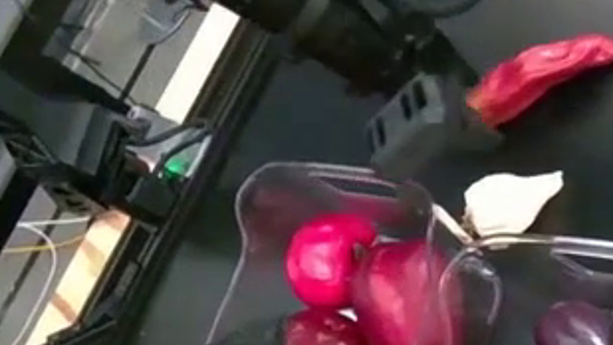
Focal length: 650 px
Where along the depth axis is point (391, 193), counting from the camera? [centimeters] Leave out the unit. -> 40
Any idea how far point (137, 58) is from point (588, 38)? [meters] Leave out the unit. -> 2.97
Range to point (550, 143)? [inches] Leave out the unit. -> 17
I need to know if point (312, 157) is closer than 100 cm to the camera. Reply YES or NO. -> YES
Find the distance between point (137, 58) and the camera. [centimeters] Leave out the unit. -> 320
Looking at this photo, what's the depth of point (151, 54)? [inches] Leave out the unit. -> 123
